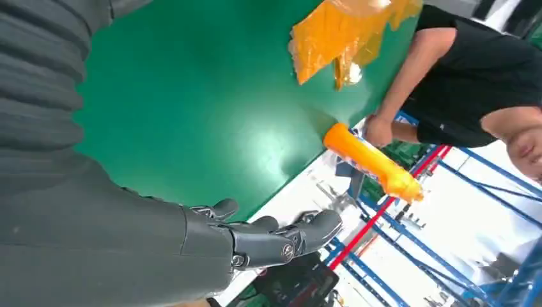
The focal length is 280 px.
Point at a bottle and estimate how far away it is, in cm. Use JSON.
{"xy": [409, 185], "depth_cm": 58.5}
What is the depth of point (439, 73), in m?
0.828
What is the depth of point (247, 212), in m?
0.674
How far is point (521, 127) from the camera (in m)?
0.700
